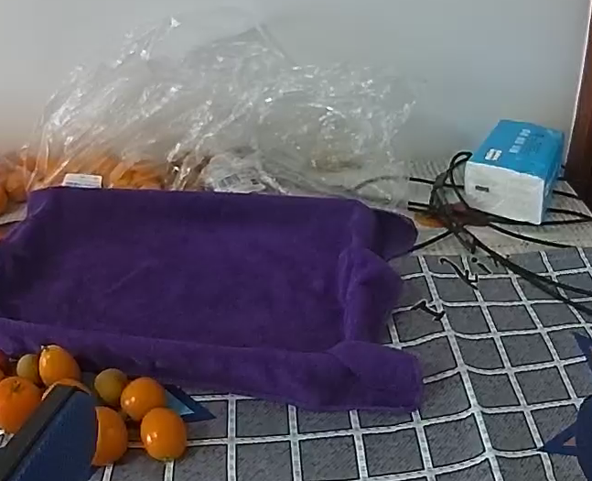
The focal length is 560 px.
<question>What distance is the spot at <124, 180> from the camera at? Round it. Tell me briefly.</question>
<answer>59 cm.</answer>
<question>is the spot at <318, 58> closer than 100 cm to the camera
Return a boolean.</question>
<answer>true</answer>
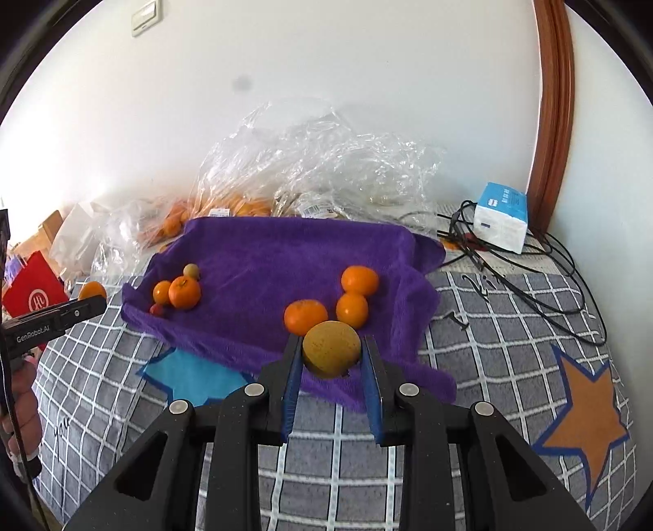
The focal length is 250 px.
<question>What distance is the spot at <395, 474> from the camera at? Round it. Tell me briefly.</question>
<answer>14 cm.</answer>
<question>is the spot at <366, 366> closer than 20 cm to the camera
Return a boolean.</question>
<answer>true</answer>
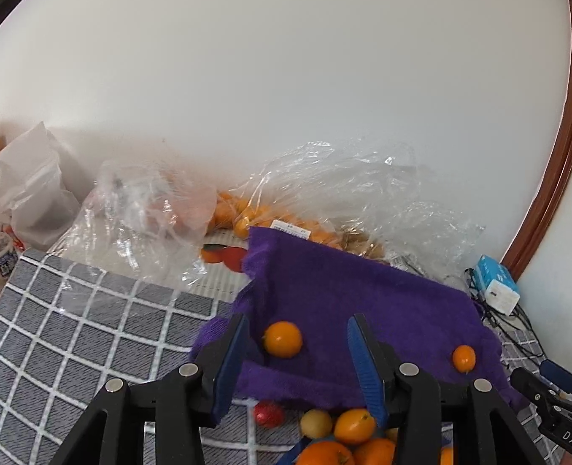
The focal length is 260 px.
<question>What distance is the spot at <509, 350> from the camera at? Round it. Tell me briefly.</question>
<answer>29 cm.</answer>
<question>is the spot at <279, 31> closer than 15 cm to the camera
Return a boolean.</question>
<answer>false</answer>
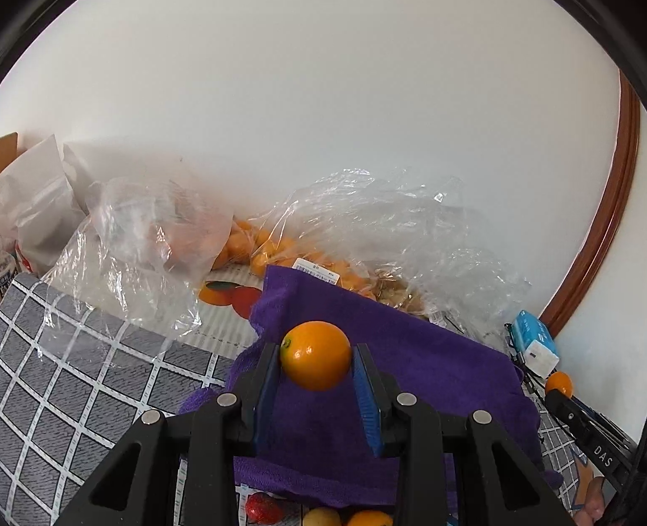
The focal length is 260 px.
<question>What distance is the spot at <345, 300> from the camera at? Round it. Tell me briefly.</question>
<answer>28 cm.</answer>
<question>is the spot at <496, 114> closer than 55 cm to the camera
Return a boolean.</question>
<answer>true</answer>
